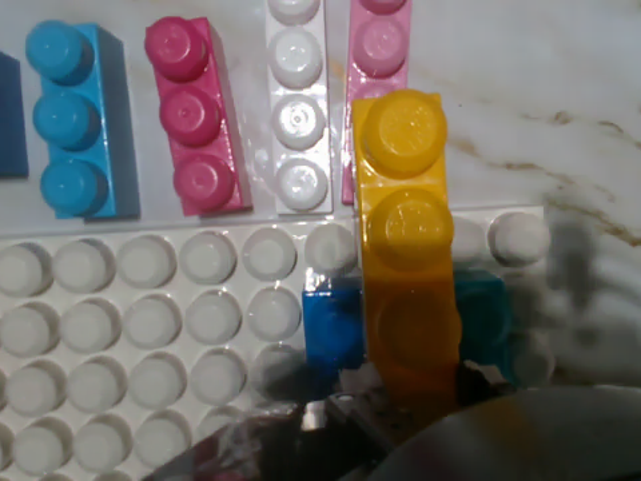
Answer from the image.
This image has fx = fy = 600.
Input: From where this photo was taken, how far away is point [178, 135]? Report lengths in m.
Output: 0.283
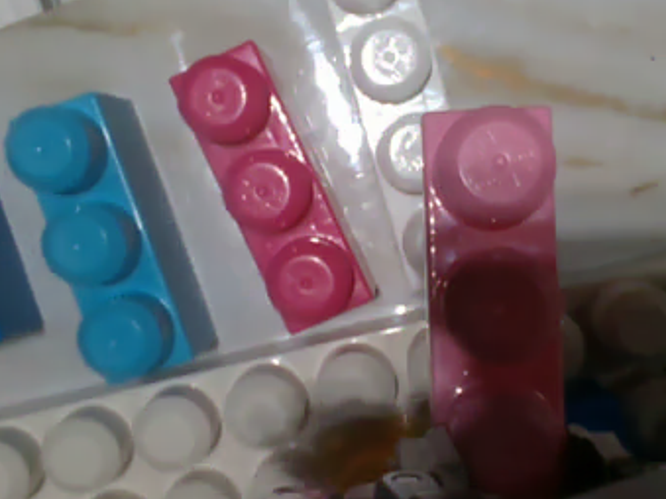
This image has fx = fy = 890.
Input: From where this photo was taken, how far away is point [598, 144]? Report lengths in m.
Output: 0.319
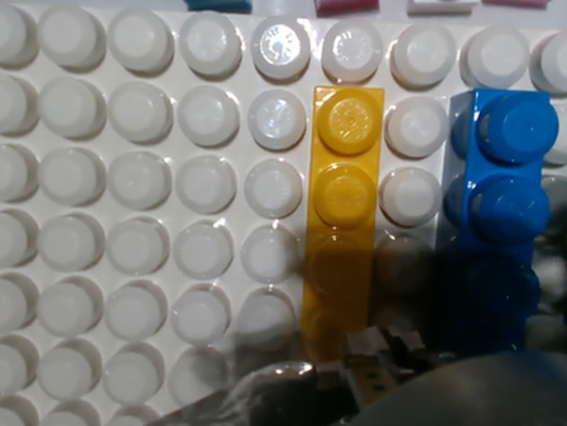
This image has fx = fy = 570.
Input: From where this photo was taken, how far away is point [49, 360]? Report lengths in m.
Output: 0.278
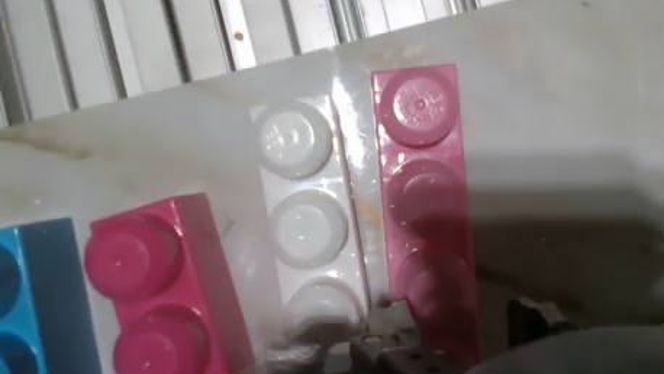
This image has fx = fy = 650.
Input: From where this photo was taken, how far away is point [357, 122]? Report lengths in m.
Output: 0.257
